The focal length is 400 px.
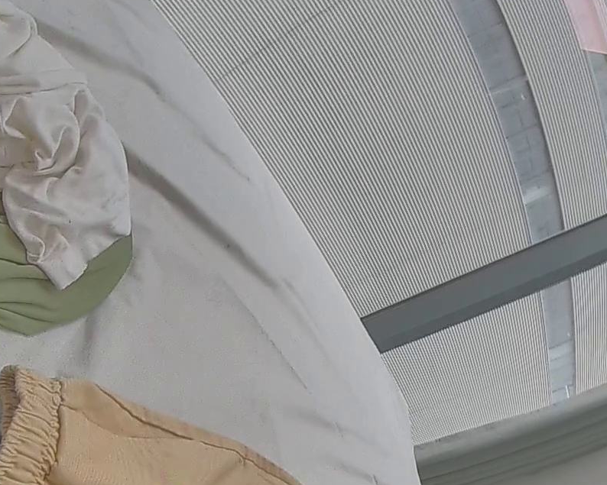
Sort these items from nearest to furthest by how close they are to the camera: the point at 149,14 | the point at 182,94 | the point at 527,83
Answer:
1. the point at 182,94
2. the point at 149,14
3. the point at 527,83

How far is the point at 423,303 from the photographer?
1511 mm

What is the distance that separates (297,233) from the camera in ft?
3.370

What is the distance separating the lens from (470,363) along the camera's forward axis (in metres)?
1.548

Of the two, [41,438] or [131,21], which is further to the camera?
[131,21]

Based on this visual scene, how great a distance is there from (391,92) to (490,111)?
0.317 metres

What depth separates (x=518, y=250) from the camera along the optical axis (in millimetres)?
1456

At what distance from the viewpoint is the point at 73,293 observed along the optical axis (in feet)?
0.834

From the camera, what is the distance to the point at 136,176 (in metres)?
0.431

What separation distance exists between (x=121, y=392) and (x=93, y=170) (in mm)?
173

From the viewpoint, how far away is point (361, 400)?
0.878 metres

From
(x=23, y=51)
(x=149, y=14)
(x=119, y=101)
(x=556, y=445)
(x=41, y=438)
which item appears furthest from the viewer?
(x=556, y=445)

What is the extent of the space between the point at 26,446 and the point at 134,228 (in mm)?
264

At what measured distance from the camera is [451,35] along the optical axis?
113.4 centimetres

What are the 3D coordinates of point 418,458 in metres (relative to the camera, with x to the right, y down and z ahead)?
(0.583, 0.973, 1.680)

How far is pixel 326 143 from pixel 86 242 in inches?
41.50

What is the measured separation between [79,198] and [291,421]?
1.258 ft

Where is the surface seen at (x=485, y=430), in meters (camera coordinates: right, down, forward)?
(0.877, 0.807, 1.656)

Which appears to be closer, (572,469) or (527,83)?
(527,83)

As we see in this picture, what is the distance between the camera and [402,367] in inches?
60.97

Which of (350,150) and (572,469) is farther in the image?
(572,469)

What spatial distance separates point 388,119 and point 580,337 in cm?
118.3

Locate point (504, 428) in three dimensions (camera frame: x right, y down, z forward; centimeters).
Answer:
(95.5, 77.6, 161.7)
